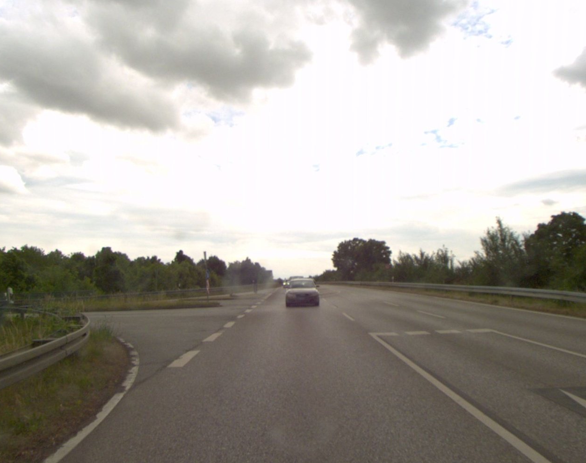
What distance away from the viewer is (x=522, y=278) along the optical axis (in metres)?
21.1

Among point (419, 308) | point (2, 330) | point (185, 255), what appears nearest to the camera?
point (2, 330)

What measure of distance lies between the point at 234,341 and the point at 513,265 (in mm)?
16465

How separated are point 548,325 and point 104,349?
1187 cm

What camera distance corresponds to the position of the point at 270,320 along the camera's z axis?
1598 cm

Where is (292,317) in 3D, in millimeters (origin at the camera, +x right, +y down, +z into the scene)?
(-52, 3433, 16477)

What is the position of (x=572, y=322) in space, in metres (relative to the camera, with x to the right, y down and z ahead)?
(8.31, 2.74, 12.50)

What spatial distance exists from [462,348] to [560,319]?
21.3ft

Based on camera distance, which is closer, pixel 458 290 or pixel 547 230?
pixel 458 290

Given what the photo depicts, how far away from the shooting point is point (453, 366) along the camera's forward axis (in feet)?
24.0

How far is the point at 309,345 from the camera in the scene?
9.83 metres

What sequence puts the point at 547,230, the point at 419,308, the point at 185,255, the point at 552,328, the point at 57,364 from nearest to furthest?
the point at 57,364
the point at 552,328
the point at 419,308
the point at 547,230
the point at 185,255

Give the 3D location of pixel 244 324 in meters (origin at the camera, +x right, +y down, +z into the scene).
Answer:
(-1.71, 3.28, 14.51)

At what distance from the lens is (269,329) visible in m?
13.2

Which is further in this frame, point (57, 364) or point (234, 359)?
point (234, 359)

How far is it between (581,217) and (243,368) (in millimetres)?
57668

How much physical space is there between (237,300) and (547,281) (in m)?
18.5

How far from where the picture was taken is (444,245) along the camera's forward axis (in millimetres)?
33620

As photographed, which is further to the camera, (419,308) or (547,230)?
(547,230)

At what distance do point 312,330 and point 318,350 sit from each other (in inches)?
136

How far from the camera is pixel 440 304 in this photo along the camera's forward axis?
20392mm

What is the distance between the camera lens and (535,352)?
322 inches

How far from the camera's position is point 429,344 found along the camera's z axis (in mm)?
9654
